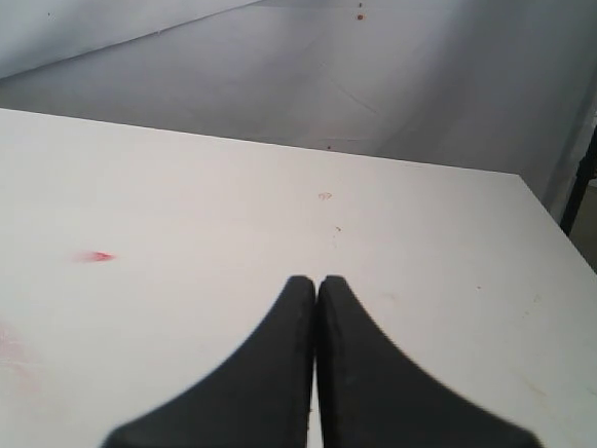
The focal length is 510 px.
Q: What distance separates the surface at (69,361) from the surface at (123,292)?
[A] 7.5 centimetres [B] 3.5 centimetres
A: A
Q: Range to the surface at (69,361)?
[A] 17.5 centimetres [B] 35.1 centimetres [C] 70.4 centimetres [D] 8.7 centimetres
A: B
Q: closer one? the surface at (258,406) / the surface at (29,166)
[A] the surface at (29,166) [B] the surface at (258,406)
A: B
